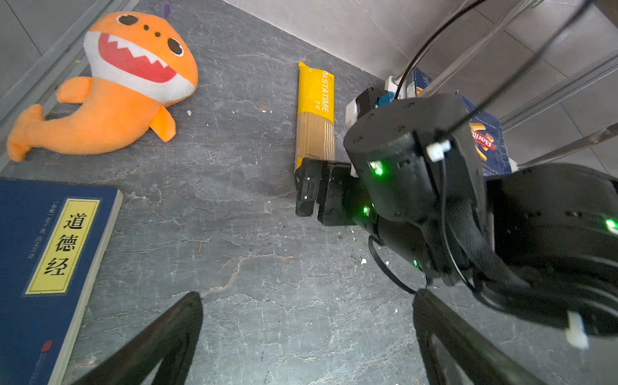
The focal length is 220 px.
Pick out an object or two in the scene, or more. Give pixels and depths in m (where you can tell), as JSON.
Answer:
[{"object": "orange shark plush", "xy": [110, 90], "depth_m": 0.258}, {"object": "dark blue book", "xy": [43, 266]}]

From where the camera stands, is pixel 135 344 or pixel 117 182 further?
pixel 117 182

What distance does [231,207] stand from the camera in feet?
1.069

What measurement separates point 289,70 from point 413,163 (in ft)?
1.500

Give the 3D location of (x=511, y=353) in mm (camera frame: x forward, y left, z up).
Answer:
(427, -400, -317)

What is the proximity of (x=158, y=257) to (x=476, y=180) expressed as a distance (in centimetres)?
32.7

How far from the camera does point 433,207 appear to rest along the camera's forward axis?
5.35 inches

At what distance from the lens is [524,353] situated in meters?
0.440

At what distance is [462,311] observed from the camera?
1.376ft

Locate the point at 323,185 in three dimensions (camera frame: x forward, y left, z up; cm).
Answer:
(24.4, -1.6, -0.3)

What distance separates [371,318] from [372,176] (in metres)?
0.295

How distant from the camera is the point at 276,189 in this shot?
14.44 inches

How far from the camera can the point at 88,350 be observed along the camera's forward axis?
215 millimetres

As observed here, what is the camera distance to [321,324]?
1.013ft

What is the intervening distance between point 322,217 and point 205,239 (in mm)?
169

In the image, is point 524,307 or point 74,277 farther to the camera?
point 74,277

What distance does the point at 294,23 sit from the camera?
1.856 feet

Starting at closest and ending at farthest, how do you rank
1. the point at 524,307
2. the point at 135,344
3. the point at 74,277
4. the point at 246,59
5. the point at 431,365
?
the point at 135,344
the point at 431,365
the point at 524,307
the point at 74,277
the point at 246,59
